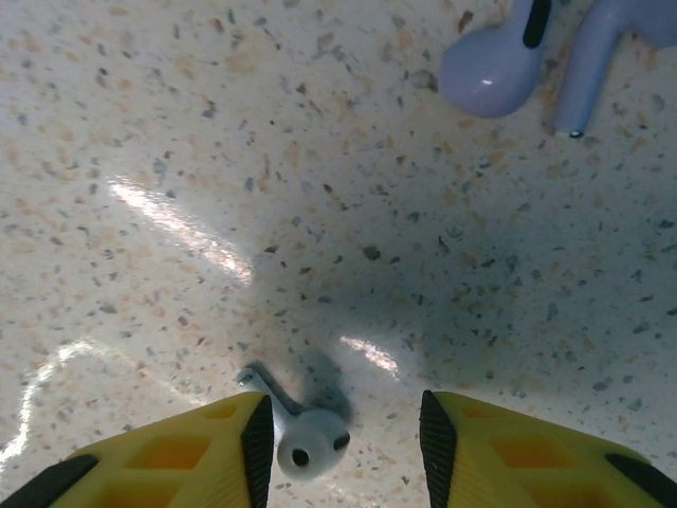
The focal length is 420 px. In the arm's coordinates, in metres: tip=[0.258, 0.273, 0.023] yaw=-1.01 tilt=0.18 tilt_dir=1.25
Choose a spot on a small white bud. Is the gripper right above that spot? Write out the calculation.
Small white bud: at (309, 440)
Spot straight below the gripper: (351, 379)
Gap right in the picture ≈ -0.009 m
Gap up in the picture ≈ -0.010 m
Picture right, in the arm's axes = (cos(yaw), sin(yaw)) = (cos(-1.01), sin(-1.01)) = (0.532, -0.847)
Picture up, in the arm's axes = (-sin(yaw), cos(yaw)) = (0.847, 0.532)
Move = gap right × picture right + gap up × picture up = -0.009 × (0.532, -0.847) + (-0.010) × (0.847, 0.532) = (-0.013, 0.002) m
Target = tip + move = (0.258, 0.273) + (-0.013, 0.002) = (0.245, 0.275) m
Length of the move = √((-0.013)² + 0.002²) = 0.013 m
Lined up (within 0.02 m)? 0.013 < 0.02, so yes
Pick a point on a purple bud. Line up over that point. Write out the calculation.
Purple bud: at (492, 70)
Spot straight below the gripper: (351, 379)
Gap right in the picture ≈ 0.025 m
Gap up in the picture ≈ 0.069 m
Picture right, in the arm's axes = (cos(yaw), sin(yaw)) = (cos(-1.01), sin(-1.01)) = (0.532, -0.847)
Picture up, in the arm's axes = (-sin(yaw), cos(yaw)) = (0.847, 0.532)
Move = gap right × picture right + gap up × picture up = 0.025 × (0.532, -0.847) + 0.069 × (0.847, 0.532) = (0.072, 0.016) m
Target = tip + move = (0.258, 0.273) + (0.072, 0.016) = (0.330, 0.289) m
Length of the move = √(0.072² + 0.016²) = 0.074 m
Lined up already (within 0.02 m)? 0.074 ≥ 0.02, so no
